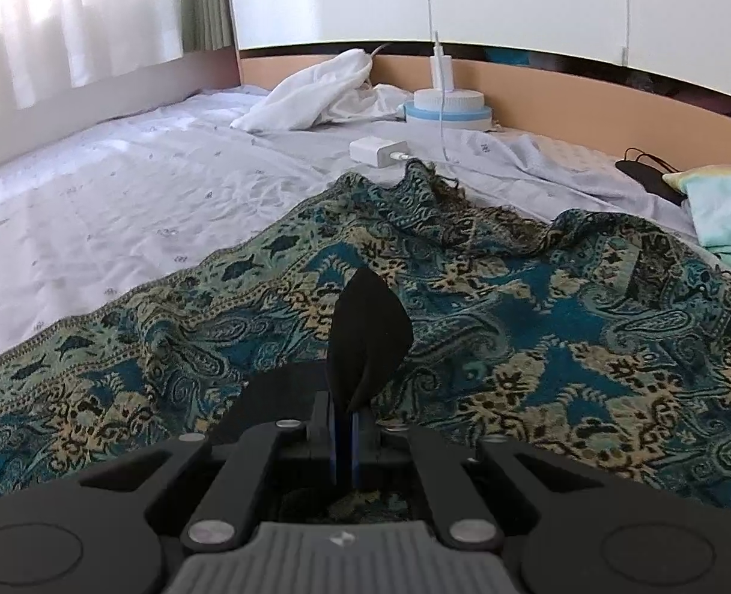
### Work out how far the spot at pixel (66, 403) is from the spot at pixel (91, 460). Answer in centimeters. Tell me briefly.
approx 6.3 centimetres

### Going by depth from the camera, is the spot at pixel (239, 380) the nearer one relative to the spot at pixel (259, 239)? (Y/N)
Y

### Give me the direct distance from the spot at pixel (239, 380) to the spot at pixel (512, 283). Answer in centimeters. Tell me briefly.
Estimated: 19.1 centimetres.

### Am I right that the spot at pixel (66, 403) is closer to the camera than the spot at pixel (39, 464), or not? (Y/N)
N

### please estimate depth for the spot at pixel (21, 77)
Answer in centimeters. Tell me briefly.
Maybe 91.3 centimetres.

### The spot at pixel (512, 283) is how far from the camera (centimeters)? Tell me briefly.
It's 29.9 centimetres away.

